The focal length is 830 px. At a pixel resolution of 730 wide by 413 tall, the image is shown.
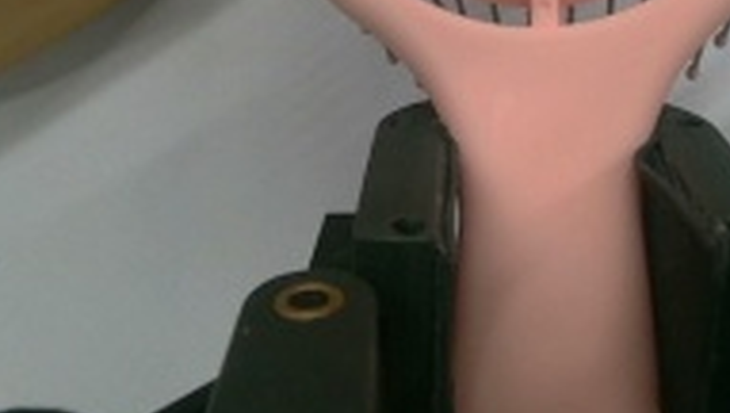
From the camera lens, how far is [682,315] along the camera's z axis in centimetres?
7.0

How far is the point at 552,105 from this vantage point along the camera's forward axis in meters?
0.08

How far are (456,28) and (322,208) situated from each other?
6.7cm

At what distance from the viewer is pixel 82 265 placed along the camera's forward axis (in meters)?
0.14

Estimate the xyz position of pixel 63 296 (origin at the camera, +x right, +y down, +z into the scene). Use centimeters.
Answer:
(-4.9, 1.4, 14.3)

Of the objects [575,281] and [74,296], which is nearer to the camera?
[575,281]

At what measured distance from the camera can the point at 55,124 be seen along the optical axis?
0.15 meters

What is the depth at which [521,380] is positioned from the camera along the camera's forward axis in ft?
0.25

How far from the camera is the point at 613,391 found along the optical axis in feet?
0.24

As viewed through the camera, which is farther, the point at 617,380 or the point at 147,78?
the point at 147,78

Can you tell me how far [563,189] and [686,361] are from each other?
0.02 m

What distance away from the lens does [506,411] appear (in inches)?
3.03

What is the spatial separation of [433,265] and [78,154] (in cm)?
10.0

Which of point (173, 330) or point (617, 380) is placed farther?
point (173, 330)

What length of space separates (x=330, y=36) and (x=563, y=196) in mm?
84

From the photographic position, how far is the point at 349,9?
84 mm

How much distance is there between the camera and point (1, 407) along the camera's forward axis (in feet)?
0.46

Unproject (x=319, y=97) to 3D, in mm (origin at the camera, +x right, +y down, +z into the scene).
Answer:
(-8, -20, 149)

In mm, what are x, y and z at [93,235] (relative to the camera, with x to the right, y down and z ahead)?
(-45, 4, 145)

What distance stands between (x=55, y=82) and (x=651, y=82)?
113 mm

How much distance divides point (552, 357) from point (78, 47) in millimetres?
114
